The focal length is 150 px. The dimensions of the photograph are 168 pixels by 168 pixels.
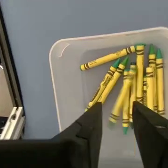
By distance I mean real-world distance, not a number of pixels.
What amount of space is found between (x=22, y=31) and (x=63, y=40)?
0.070 m

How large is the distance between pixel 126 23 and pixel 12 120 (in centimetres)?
22.9

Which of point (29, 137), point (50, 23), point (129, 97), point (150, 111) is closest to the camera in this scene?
point (150, 111)

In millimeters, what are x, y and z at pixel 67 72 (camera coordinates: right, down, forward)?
(-23, -16, 230)

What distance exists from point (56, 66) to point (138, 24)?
13.0 centimetres

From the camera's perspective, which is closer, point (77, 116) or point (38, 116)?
point (77, 116)

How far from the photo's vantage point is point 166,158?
58 mm

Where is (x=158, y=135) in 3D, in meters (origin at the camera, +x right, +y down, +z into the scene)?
(0.033, 0.023, 0.063)

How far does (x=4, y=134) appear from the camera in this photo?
0.246 meters

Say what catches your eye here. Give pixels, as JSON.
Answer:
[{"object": "clear tray", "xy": [60, 51]}]

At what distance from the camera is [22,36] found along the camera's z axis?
9.77 inches

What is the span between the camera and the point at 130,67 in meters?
0.189

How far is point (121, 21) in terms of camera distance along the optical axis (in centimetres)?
18.8

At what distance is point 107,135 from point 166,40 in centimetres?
15.4

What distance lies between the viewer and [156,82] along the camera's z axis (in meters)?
0.182

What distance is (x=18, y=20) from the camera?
245 mm

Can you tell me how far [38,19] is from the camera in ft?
0.760

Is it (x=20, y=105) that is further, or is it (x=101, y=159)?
(x=20, y=105)
